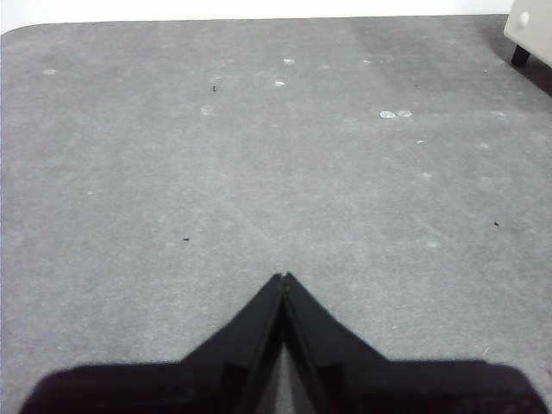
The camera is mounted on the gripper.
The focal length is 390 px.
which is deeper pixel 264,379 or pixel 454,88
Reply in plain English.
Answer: Of the pair pixel 264,379 and pixel 454,88, the one farther out is pixel 454,88.
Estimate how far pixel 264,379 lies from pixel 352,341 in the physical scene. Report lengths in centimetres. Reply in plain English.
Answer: A string stretched from pixel 352,341 to pixel 264,379 would measure 2.2cm.
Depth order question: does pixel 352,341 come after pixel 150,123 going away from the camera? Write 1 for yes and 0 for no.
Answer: 0
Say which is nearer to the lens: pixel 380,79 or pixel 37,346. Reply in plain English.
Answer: Looking at pixel 380,79 and pixel 37,346, what sits nearer the lens is pixel 37,346.
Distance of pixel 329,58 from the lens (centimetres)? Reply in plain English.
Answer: Along the camera's viewing axis, pixel 329,58 is 52.5cm out.
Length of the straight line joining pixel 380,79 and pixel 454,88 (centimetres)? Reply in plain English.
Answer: The distance of pixel 380,79 from pixel 454,88 is about 8.4cm.
